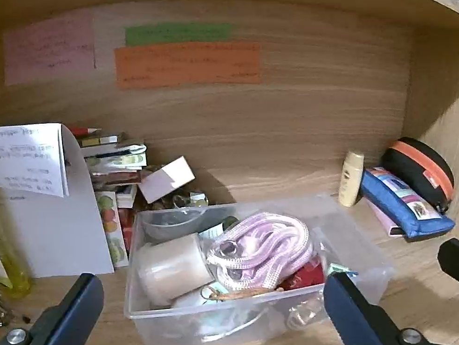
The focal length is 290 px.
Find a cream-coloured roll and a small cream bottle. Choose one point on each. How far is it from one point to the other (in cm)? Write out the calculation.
Cream-coloured roll: pixel (167, 268), depth: about 26.2 cm
Small cream bottle: pixel (349, 179), depth: about 46.7 cm
Offset in the image plane: about 29.9 cm
Depth offset = 46.7 - 26.2 = 20.5 cm
Distance = sqrt(offset in the image plane^2 + depth offset^2) = sqrt(29.9^2 + 20.5^2) = 36.3 cm
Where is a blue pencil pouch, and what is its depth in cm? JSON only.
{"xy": [407, 204], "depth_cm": 37.2}
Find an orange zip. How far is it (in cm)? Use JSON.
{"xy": [423, 170], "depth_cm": 37.6}
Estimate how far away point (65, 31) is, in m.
0.313
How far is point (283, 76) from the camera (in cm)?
40.7
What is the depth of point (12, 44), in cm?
29.8
